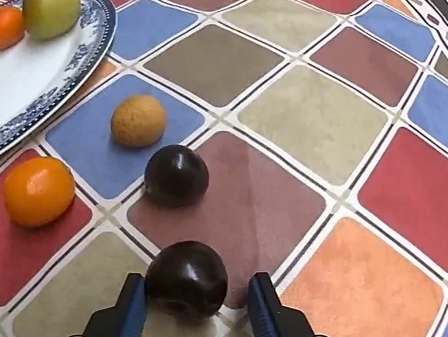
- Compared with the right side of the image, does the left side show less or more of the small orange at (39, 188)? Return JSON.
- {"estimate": "more"}
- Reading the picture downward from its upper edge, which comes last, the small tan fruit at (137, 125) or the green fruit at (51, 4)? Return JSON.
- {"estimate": "the small tan fruit"}
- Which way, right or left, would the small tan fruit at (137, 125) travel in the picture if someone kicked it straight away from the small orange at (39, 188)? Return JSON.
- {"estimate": "right"}
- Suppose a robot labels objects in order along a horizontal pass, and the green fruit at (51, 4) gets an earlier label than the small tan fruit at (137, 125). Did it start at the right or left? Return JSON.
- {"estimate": "left"}
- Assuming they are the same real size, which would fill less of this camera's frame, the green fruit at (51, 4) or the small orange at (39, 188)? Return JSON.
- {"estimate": "the green fruit"}
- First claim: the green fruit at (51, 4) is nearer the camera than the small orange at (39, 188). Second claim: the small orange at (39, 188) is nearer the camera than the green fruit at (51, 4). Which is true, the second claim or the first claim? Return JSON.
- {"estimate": "the second claim"}
